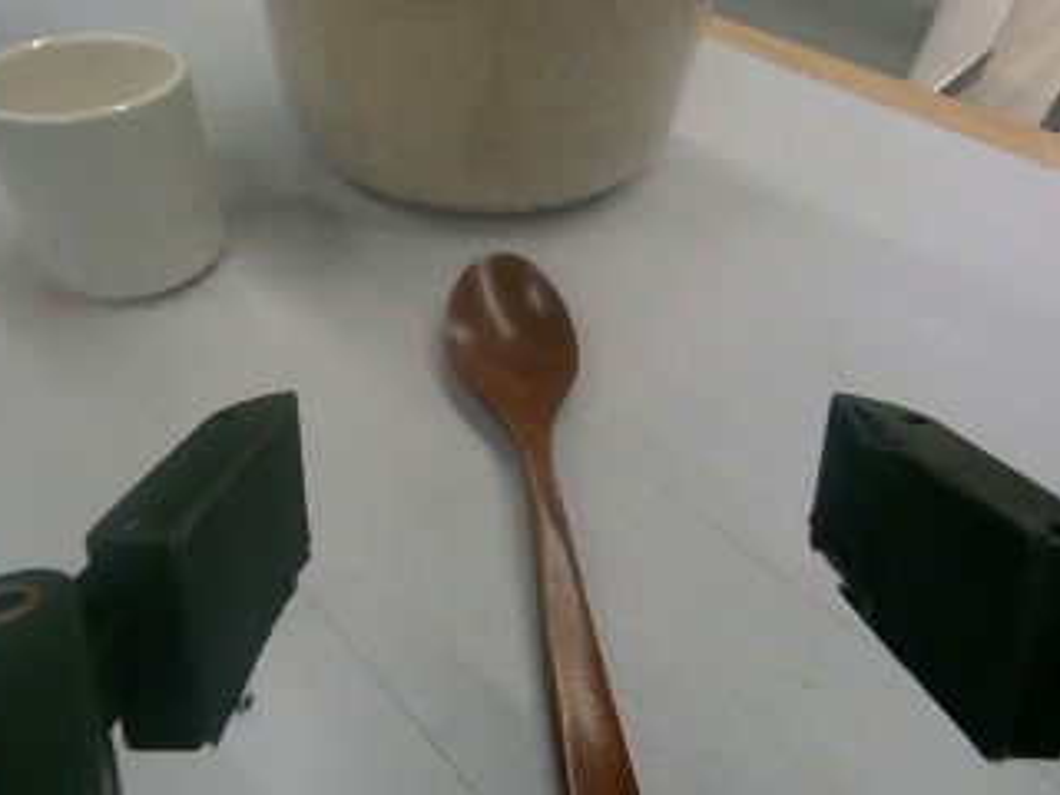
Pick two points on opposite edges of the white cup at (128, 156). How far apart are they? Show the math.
Physical size: about 5.9 cm
Opposite edges: (8, 191), (202, 136)
Apparent size = sqrt((202 - 8)^2 + (191 - 136)^2) = 202 px
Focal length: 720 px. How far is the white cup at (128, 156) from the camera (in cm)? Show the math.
Distance from the camera = focal length * physical size / apparent size = 720 * 5.9 / 202 = 21.0 cm
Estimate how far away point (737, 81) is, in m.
0.397
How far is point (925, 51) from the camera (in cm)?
152.6
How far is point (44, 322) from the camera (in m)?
0.241
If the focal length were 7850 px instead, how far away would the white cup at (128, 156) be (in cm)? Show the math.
Distance from the camera = focal length * physical size / apparent size = 7850 * 5.9 / 202 = 229.3 cm
